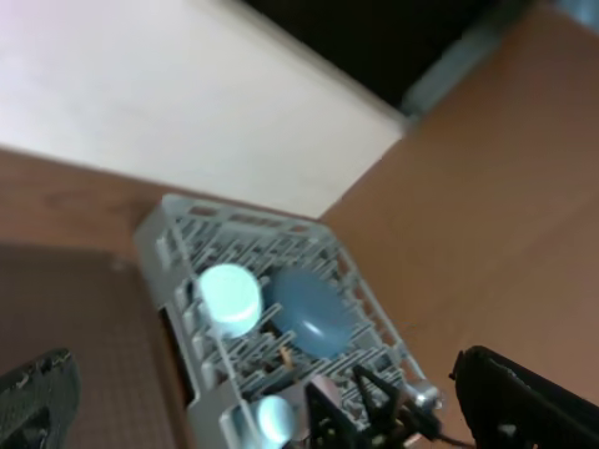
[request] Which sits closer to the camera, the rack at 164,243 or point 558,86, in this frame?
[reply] The rack at 164,243
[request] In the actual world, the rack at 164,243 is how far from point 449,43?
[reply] 87.7 cm
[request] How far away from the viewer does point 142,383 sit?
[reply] 51.4 cm
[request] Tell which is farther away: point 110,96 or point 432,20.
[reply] Point 432,20
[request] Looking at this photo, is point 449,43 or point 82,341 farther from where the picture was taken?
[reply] Point 449,43
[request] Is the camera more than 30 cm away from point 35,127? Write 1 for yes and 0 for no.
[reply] 1
